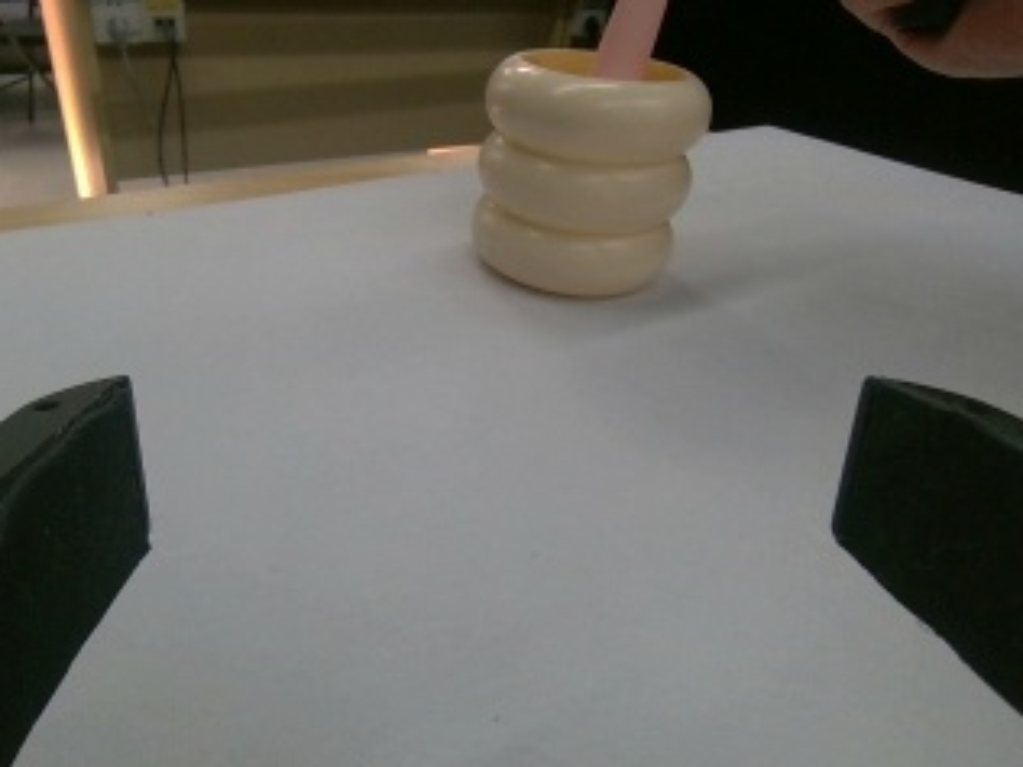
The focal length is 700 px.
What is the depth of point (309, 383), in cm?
26.7
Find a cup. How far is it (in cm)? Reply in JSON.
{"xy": [584, 166], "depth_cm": 30.6}
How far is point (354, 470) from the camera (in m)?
0.227
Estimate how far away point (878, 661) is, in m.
0.176
